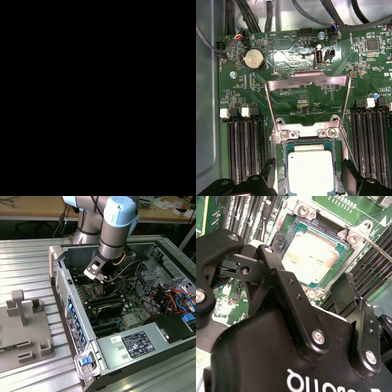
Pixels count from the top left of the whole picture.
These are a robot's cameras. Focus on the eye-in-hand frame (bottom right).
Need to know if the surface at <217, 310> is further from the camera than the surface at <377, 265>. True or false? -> True
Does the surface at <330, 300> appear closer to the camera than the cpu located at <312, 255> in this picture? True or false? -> False
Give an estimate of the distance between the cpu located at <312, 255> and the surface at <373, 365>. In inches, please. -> 3.8 in
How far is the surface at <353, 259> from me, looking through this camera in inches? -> 5.8 in
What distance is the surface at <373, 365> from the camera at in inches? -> 2.7 in
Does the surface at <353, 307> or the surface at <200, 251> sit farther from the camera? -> The surface at <353, 307>
